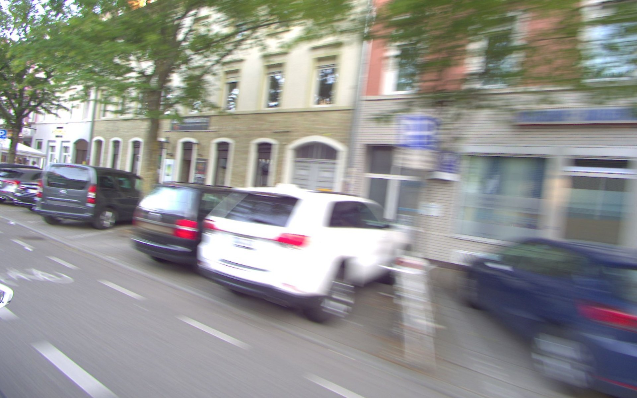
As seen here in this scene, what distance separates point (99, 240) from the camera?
27.1 ft

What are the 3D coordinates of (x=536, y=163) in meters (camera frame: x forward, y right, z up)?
(8.64, 5.73, 1.14)

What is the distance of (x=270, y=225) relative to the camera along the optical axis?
3912 mm

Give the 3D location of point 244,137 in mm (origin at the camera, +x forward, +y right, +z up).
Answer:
(14088, -3264, 2903)

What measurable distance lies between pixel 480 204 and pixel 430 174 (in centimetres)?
513

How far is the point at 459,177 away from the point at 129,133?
18.0 metres

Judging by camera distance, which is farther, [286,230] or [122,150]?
[122,150]

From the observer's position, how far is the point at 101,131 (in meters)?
20.6

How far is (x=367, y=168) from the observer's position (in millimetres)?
11518

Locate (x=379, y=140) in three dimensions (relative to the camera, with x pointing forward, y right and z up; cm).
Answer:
(1078, 194, 214)

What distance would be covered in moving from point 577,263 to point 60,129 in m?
30.1

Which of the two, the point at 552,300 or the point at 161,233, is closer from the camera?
the point at 552,300

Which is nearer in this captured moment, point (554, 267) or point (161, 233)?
point (554, 267)

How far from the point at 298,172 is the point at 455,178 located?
5.78 m

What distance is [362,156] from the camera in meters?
11.1

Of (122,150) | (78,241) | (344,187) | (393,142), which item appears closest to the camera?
(78,241)

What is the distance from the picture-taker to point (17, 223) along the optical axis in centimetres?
931

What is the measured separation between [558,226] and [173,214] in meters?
8.88

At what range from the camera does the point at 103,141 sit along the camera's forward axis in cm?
2049

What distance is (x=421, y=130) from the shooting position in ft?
13.4

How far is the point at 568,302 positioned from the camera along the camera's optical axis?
340cm

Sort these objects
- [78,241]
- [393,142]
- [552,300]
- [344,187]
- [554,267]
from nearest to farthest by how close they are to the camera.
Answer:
1. [552,300]
2. [554,267]
3. [78,241]
4. [393,142]
5. [344,187]

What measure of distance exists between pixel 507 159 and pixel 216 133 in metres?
11.7
